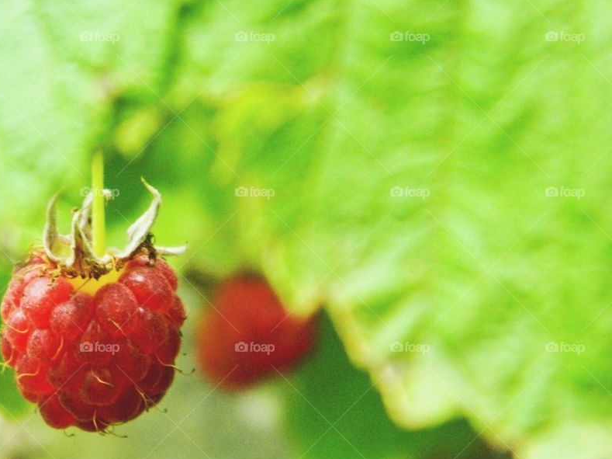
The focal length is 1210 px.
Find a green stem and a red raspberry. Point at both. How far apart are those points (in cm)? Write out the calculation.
Green stem: pixel (98, 205), depth ≈ 12.4 cm
Red raspberry: pixel (92, 322), depth ≈ 12.9 cm
Gap across the image ≈ 1.2 cm
Depth gap = 12.9 − 12.4 = 0.5 cm
Straight-line distance = √(gap across the image² + depth gap²) = √(1.2² + 0.5²) = 1.3 cm
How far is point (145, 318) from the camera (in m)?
0.128
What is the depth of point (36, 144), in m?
0.108
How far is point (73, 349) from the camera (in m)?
0.129
